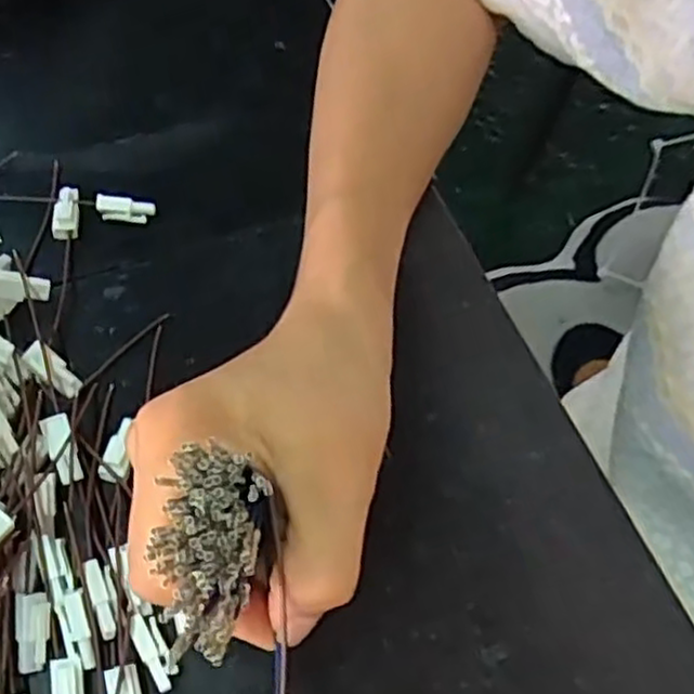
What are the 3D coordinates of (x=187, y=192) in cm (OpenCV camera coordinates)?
(-7.4, -7.0, 34.2)

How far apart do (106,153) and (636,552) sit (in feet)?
0.89

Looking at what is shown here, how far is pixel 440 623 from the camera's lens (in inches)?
10.64

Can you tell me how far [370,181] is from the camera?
0.29 metres

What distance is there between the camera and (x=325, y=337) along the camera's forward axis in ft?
0.78

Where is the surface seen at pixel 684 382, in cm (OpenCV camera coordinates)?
(11.0, 1.3, 30.0)

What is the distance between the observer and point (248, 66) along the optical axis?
1.297 feet

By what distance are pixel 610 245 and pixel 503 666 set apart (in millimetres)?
470

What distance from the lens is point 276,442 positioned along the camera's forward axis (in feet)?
0.70

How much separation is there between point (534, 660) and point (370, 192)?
0.553 feet

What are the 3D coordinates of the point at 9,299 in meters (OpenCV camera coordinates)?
(-0.137, -0.019, 0.288)

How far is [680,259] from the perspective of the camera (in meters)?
0.30

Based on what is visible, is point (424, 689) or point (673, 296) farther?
point (673, 296)

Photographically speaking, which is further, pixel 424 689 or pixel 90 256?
pixel 90 256

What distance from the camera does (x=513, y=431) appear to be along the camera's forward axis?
30.9 centimetres

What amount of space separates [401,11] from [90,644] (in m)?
0.27

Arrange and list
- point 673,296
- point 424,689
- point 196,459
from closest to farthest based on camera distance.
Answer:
point 196,459 → point 424,689 → point 673,296

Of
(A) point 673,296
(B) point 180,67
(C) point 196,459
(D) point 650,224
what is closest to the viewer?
(C) point 196,459

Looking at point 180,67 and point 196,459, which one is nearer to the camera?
point 196,459

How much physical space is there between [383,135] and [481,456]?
12.5 cm

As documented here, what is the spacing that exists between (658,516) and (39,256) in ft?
0.90

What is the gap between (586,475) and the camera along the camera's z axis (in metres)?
0.30

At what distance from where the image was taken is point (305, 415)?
8.59 inches
